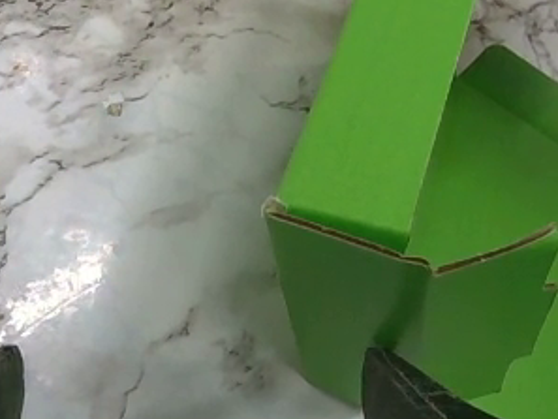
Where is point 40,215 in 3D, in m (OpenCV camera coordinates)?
(-0.055, 0.001, 0.167)

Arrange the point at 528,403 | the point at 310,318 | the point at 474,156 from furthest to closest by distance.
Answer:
the point at 474,156
the point at 528,403
the point at 310,318

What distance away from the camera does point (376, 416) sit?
13.7 cm

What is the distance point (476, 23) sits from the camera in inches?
11.90

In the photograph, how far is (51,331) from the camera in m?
0.156

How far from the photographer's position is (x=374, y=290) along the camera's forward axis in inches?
5.22

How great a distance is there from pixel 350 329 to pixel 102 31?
107 mm

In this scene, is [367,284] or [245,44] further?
[245,44]

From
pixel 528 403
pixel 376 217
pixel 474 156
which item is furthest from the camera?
pixel 474 156

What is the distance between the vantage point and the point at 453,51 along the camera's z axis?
0.467 ft

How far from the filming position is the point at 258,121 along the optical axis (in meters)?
0.216

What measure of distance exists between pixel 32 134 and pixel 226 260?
5.7 cm

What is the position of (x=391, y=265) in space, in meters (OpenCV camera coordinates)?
(0.019, 0.010, 0.124)

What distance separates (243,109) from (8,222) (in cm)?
8.0

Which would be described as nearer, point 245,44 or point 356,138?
point 356,138

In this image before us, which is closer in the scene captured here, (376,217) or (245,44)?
(376,217)

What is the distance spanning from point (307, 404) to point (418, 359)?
0.042 metres

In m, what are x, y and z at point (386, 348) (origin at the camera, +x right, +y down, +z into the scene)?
(0.022, 0.029, 0.152)

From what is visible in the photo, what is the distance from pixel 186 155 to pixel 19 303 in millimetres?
63

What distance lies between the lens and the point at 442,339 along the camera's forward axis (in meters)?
0.146

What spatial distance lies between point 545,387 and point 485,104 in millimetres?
98

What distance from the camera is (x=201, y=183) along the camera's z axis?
0.644 feet

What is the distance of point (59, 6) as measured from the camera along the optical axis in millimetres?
195
